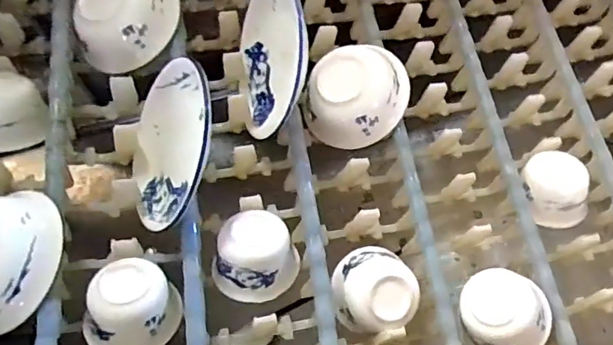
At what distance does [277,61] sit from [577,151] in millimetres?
330

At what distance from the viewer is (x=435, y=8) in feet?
1.999

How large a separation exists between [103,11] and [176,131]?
13.8 centimetres

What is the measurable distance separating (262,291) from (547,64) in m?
0.406

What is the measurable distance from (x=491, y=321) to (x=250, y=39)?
0.361 m

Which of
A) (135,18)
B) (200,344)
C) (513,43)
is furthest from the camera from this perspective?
(513,43)

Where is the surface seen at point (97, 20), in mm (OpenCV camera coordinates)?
(-197, -143, 503)

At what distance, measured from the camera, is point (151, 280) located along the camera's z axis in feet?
1.386

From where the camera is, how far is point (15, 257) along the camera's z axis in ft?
1.294

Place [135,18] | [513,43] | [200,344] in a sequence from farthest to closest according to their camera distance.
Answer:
1. [513,43]
2. [135,18]
3. [200,344]

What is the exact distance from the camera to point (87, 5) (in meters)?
0.507

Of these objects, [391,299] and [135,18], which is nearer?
[391,299]

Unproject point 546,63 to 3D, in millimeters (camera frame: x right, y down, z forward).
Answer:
(277, -126, 566)

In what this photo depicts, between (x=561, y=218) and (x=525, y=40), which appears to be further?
(x=525, y=40)

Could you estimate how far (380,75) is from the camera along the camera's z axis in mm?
492

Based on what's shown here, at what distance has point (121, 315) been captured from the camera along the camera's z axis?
41.0 cm

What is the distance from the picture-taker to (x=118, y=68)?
517 millimetres

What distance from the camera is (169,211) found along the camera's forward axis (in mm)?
454

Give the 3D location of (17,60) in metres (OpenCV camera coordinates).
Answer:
(-0.305, -0.119, 0.571)

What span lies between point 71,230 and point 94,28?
194 mm

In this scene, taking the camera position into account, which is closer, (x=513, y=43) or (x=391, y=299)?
(x=391, y=299)

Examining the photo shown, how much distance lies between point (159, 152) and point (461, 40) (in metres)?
0.343

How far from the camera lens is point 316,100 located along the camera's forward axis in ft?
1.657
